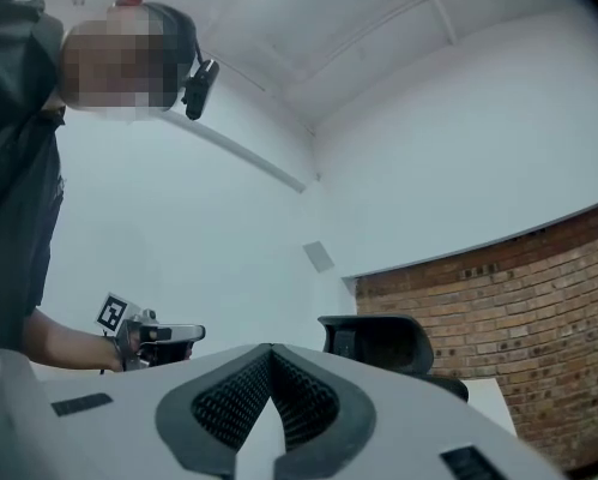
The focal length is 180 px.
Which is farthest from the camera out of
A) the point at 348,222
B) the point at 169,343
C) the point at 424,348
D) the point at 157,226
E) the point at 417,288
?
the point at 348,222

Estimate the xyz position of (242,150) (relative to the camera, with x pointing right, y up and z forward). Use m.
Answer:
(-0.364, 0.609, 1.134)

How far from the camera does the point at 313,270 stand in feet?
4.250

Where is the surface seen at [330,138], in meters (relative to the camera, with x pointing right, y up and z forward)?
(0.338, 1.053, 1.798)

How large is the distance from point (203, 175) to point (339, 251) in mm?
1029

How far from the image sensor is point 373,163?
1.365m

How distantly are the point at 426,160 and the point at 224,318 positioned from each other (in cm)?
153.4

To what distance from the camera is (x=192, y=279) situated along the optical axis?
676 mm

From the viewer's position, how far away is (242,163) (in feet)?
3.741

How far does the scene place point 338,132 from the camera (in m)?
1.734

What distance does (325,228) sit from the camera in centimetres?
134.7

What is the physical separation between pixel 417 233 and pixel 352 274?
48.4 cm

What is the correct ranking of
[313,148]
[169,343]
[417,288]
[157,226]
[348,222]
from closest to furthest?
[169,343] → [157,226] → [417,288] → [348,222] → [313,148]

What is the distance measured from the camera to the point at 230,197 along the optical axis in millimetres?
977

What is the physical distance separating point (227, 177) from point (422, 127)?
1.422m

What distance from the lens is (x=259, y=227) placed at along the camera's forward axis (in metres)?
1.060

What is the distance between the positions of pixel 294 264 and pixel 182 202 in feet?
2.450

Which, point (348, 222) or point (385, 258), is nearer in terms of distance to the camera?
point (385, 258)

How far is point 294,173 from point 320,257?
70.9 cm

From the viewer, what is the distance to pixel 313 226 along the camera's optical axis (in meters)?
1.322

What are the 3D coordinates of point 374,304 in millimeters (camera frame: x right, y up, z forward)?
(523, -426, 1161)

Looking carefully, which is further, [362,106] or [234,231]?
[362,106]

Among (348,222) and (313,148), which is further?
(313,148)
